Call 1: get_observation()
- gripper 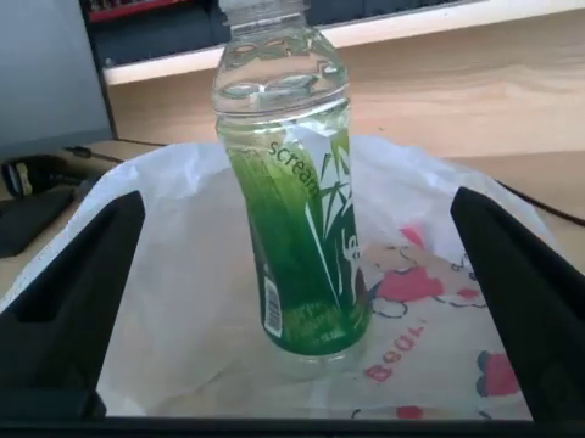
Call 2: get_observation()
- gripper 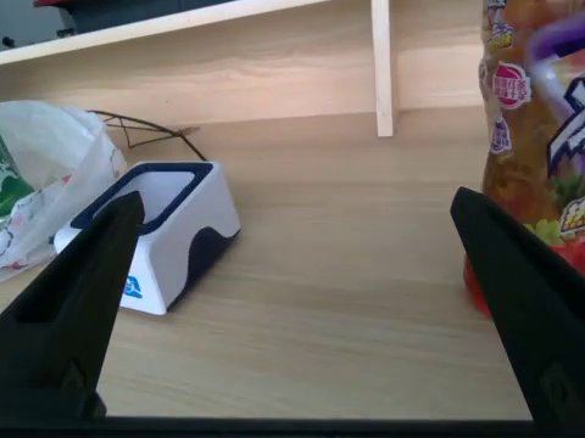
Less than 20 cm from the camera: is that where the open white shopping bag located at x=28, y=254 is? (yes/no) No
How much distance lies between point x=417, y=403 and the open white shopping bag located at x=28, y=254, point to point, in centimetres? Approx. 35.5 cm
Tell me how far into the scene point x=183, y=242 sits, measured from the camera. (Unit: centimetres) Approx. 29.2 cm
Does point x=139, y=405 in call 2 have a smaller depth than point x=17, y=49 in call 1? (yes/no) Yes
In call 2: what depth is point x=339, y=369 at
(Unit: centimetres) Approx. 23.4 cm
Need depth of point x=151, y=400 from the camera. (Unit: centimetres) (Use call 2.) Approx. 22.3 cm
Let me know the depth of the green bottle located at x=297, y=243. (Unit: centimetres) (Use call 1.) Approx. 20.7 cm
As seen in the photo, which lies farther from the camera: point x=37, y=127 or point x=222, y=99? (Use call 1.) Point x=37, y=127
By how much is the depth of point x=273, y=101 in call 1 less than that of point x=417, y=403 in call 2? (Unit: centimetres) 3.9 cm
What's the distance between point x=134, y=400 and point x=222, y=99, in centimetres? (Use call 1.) Approx. 17.1 cm
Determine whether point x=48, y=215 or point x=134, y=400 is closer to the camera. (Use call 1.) Point x=134, y=400
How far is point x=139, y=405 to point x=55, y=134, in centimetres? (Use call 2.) Approx. 37.8 cm
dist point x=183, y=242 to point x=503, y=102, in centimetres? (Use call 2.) Approx. 21.9 cm
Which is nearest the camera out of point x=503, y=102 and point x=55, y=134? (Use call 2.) Point x=503, y=102
